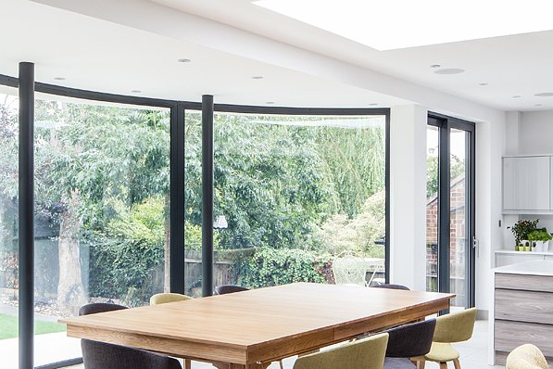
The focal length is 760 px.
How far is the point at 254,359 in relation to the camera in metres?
3.72

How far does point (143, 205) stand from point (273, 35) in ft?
7.73

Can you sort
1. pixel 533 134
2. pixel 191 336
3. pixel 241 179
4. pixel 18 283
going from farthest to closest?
pixel 533 134 > pixel 241 179 > pixel 18 283 > pixel 191 336

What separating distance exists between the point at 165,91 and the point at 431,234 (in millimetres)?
3861

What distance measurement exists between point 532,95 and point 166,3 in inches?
206

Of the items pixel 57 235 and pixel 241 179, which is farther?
pixel 241 179

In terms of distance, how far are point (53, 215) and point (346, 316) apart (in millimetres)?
2983

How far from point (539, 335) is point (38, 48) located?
4.68 meters

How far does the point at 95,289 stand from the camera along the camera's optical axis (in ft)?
22.6

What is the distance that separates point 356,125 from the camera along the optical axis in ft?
29.1

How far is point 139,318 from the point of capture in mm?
4656

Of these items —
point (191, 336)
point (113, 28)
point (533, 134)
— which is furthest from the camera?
point (533, 134)

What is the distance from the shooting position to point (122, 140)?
717 centimetres

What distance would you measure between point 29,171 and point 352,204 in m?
4.31

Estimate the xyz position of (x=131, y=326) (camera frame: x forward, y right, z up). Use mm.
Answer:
(4293, -834, -815)

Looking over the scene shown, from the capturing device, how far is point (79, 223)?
6744mm

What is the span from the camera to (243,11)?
507cm

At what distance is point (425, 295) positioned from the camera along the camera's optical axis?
5.97 m

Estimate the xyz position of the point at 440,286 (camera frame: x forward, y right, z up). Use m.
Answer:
(9.27, 2.01, -1.25)

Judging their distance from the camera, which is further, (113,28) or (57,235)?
(57,235)

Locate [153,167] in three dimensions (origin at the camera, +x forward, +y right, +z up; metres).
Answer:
(7.37, -1.19, 0.16)

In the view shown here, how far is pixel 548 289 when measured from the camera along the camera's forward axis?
6522 millimetres

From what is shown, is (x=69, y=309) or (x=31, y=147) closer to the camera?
(x=31, y=147)
